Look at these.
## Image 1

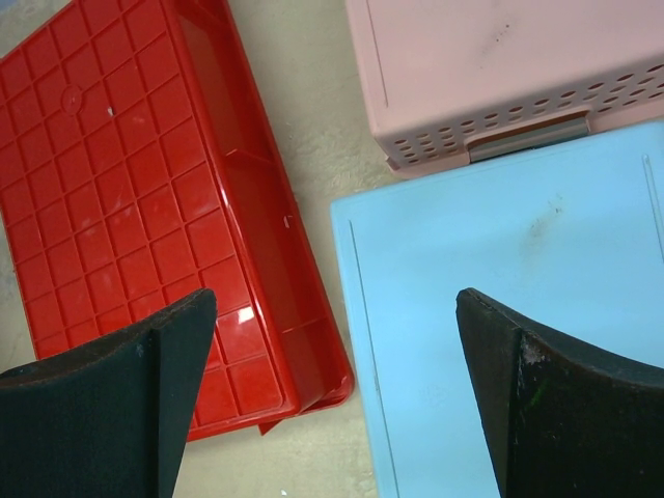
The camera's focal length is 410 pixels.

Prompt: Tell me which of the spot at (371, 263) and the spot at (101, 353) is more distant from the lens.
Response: The spot at (371, 263) is further.

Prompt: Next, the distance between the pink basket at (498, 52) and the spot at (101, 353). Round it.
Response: Close to 25 cm.

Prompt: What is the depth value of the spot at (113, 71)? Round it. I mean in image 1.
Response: I'd estimate 35 cm.

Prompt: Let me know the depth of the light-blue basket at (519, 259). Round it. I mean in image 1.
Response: Estimated at 23 cm.

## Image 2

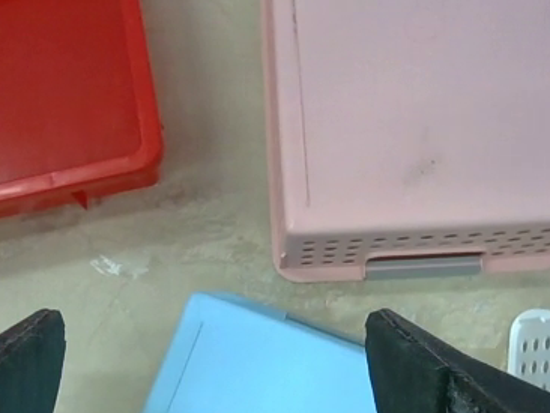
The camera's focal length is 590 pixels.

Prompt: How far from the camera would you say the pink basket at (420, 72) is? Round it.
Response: That's 39 cm.

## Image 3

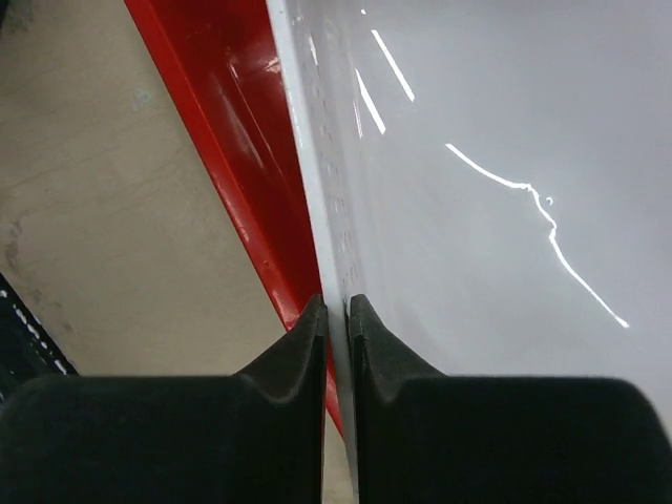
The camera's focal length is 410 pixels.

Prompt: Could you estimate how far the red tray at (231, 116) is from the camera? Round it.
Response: The depth is 26 cm.

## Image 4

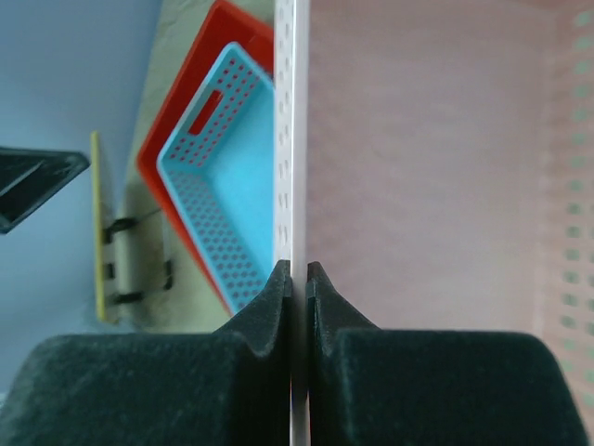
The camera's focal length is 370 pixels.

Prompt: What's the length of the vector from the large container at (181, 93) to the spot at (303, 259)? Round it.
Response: Looks like 53 cm.

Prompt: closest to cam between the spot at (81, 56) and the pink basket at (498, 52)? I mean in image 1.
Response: Closer: the pink basket at (498, 52)

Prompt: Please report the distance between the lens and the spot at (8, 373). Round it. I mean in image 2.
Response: Estimated at 10 cm.

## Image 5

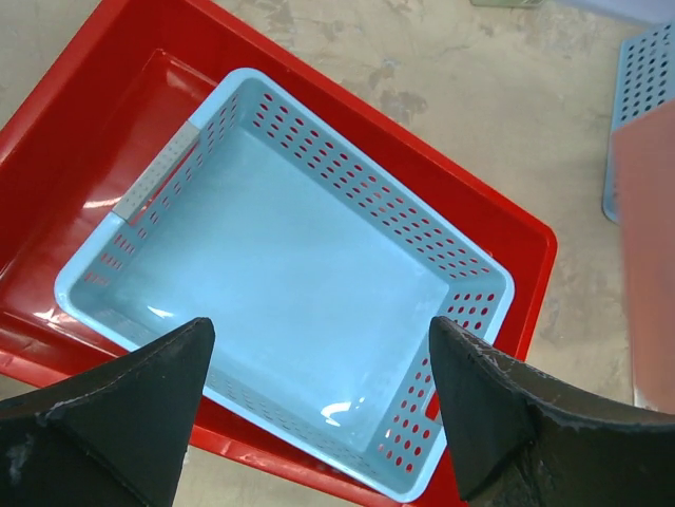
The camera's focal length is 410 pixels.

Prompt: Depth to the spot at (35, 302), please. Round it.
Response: Depth: 31 cm.

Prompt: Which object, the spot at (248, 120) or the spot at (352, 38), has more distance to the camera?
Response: The spot at (352, 38) is the more distant one.

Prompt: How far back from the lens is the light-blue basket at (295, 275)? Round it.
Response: About 39 cm from the camera.

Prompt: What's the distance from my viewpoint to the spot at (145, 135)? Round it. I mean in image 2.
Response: Around 38 cm.

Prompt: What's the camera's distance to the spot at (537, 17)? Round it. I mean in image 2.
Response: The spot at (537, 17) sits about 40 cm away.

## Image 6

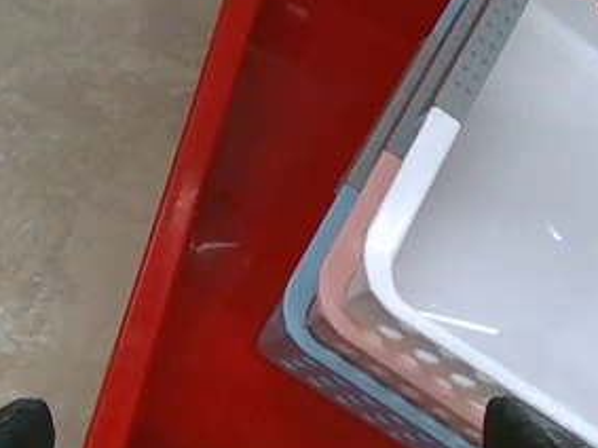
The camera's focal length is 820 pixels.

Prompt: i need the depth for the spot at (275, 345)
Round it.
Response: Depth: 34 cm.

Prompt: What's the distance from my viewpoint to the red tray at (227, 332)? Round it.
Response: Its depth is about 38 cm.

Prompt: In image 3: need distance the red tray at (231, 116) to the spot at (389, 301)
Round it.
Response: I get 15 cm.

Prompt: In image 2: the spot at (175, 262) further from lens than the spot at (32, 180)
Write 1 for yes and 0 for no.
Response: 1

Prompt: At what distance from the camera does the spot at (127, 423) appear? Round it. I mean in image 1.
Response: The camera is 9 cm from the spot at (127, 423).

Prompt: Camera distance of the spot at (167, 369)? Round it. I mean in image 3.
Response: It's roughly 32 cm from the lens.

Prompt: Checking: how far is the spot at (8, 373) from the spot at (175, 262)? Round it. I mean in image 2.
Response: They're about 34 cm apart.

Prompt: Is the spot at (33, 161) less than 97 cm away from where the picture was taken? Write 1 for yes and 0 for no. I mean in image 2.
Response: 1

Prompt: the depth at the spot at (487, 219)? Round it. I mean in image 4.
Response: Around 23 cm.

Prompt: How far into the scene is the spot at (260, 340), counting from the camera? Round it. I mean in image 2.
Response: 34 cm or so.

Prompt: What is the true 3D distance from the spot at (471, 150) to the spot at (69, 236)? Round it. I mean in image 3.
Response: My estimate is 30 cm.

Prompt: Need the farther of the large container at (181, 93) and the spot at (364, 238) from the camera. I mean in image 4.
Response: the large container at (181, 93)

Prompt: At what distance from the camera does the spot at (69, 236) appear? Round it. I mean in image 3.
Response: I'd estimate 32 cm.

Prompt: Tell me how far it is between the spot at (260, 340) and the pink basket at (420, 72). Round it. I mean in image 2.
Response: Roughly 19 cm.

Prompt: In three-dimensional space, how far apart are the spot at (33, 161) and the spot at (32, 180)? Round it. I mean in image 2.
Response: ~9 cm

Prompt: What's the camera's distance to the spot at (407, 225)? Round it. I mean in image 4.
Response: The camera is 21 cm from the spot at (407, 225).

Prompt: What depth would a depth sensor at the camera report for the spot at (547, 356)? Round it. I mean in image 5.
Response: Its depth is about 48 cm.

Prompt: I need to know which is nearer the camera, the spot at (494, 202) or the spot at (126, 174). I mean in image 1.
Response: Closer: the spot at (494, 202)

